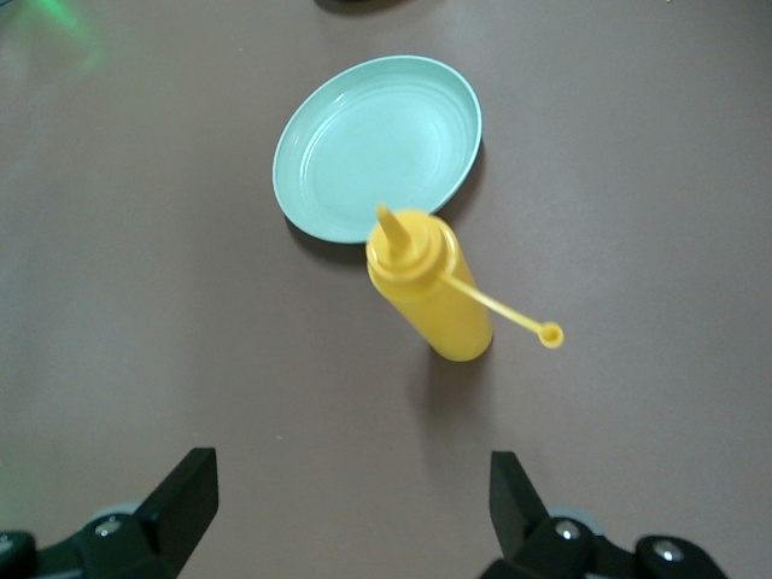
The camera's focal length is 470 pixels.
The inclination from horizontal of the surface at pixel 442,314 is 90°.
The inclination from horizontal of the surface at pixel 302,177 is 25°.
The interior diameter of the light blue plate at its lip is 187 millimeters.
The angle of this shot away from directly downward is 29°.
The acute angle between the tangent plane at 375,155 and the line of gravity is 89°.
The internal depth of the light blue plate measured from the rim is 21 millimeters.
